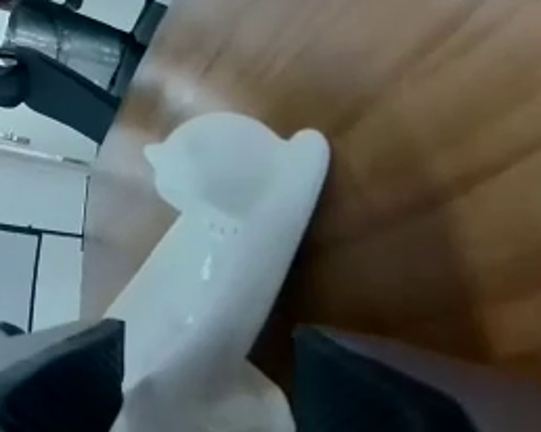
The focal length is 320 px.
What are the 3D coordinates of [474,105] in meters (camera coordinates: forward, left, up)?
(0.095, -0.068, 0.033)

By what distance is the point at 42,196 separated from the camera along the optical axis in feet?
8.348

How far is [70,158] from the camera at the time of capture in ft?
9.140

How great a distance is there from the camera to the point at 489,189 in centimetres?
9.1

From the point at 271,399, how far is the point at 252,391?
0.010m

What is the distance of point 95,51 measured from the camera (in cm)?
167.6

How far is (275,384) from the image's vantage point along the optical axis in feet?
0.479

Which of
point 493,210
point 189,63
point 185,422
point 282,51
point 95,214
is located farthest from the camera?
point 95,214

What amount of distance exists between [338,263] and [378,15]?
0.108m

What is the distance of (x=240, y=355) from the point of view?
126mm

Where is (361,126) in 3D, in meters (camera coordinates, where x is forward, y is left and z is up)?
(0.129, -0.039, 0.036)

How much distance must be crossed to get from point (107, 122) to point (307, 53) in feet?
2.686

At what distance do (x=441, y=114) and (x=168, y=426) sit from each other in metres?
0.150

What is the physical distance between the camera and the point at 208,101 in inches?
9.23

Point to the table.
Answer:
(537, 51)

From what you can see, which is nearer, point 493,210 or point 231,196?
point 493,210

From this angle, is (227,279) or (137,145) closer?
(227,279)

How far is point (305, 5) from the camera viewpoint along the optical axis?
15.8cm
